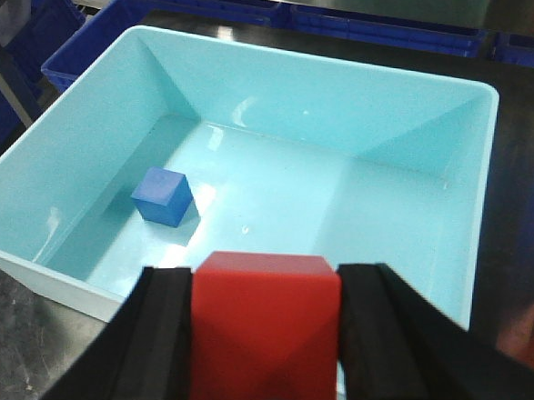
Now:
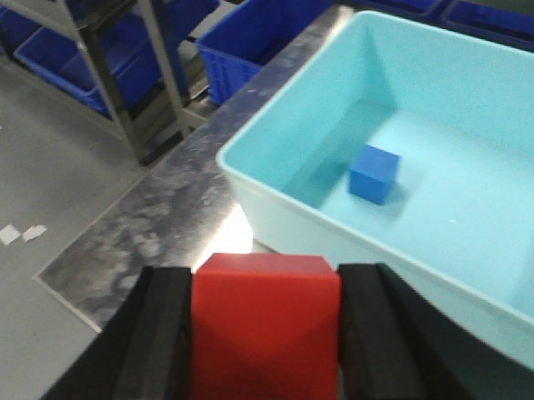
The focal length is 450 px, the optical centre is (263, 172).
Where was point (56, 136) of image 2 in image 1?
out of view
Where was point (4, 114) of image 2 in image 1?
out of view
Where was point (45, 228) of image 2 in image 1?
out of view
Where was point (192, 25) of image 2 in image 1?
[54, 46]
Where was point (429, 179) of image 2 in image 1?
[226, 190]
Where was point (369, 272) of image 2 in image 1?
on the gripper
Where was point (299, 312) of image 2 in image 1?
moved
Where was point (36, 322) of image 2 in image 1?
out of view
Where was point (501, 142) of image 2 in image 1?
[294, 140]
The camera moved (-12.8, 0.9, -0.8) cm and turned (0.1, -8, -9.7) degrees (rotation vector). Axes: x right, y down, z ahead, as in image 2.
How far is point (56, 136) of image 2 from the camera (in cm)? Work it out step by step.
Match in image 1: out of view, so can't triangulate
Depth ≈ 158.5 cm
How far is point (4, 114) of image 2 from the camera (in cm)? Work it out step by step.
Match in image 1: out of view, so can't triangulate
Depth ≈ 169.7 cm
